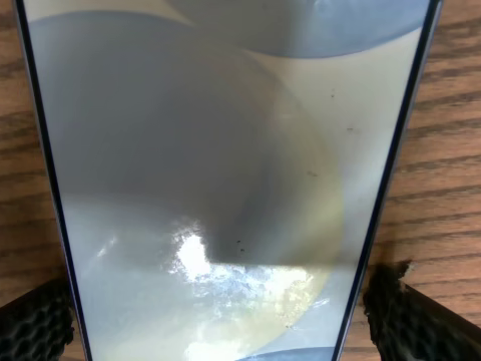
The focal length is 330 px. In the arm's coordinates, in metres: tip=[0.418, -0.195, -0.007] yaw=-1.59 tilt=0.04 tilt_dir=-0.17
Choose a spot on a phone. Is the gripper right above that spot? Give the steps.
Phone: at (223, 106)
Where the gripper would land: (207, 296)
Offset right in the image ≈ 0.003 m
Offset up in the image ≈ 0.057 m
Image right, in the arm's axes = (cos(yaw), sin(yaw)) = (cos(-1.59), sin(-1.59)) = (-0.019, -1.000)
Image up, in the arm's axes = (-sin(yaw), cos(yaw)) = (1.000, -0.019)
Move = offset right · image right + offset up · image up = 0.003 · (-0.019, -1.000) + 0.057 · (1.000, -0.019) = (0.057, -0.004) m
Target = tip + move = (0.418, -0.195) + (0.057, -0.004) = (0.475, -0.199) m
Distance to move = √(0.057² + (-0.004)²) = 0.057 m
Lined up (within 0.02 m)? 0.057 ≥ 0.02, so no
